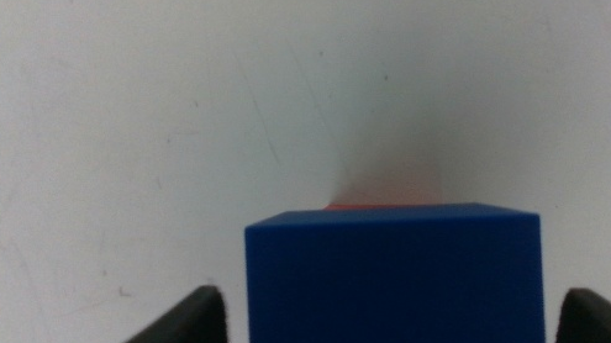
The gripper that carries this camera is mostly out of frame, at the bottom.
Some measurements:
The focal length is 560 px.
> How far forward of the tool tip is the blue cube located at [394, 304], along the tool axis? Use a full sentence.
The along-axis distance from the fingertips to the blue cube located at [394, 304] works out to 0.9 cm.
